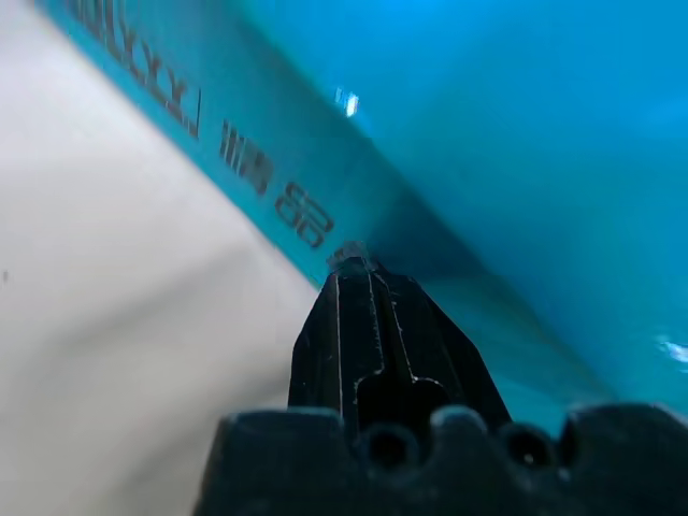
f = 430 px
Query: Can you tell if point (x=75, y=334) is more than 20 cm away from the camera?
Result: Nope
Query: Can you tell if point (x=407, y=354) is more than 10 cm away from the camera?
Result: Nope
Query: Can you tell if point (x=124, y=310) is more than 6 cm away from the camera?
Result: Yep
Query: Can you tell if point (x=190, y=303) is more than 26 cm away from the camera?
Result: Nope
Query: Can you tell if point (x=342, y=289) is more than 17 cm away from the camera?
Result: Nope
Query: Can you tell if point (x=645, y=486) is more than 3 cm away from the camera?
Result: Yep
